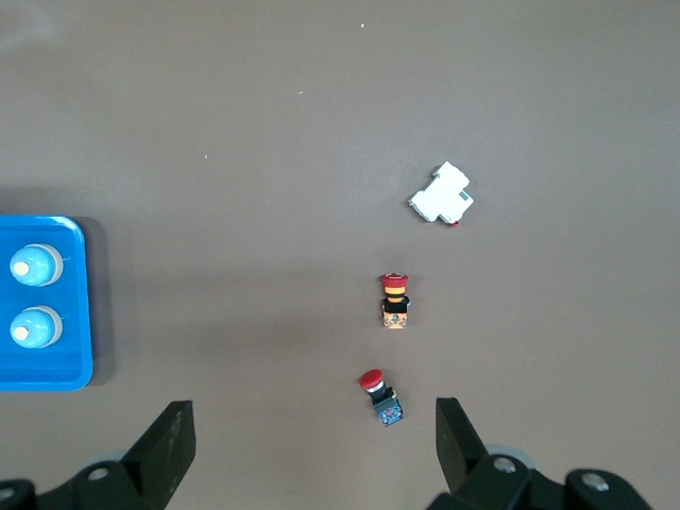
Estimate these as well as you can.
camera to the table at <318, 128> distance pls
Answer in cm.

About 59.8 cm

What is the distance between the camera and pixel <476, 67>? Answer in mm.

About 585 mm

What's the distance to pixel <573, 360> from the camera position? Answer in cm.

About 62.8 cm

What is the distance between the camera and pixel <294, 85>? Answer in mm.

About 592 mm

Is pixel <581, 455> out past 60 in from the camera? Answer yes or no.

No

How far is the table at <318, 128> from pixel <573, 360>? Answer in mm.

About 524 mm

